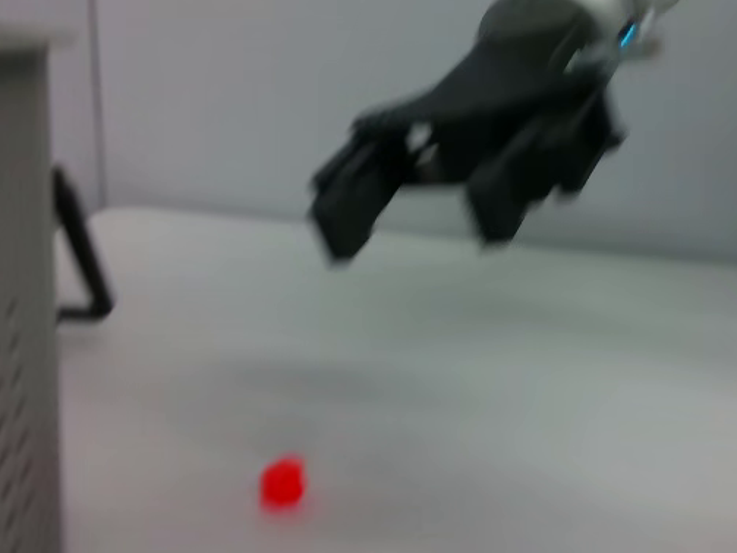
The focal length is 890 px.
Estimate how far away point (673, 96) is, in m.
0.774
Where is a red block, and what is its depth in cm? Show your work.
Position in the image: (282, 483)
Edges: (282, 458), (282, 514)
Apparent span = 514 − 458 = 56 px
True span ≈ 2.3 cm
Distance = focal length × true span / apparent span = 890 × 2.3 / 56 = 36.6 cm
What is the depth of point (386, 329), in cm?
58.4
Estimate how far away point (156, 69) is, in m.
0.840
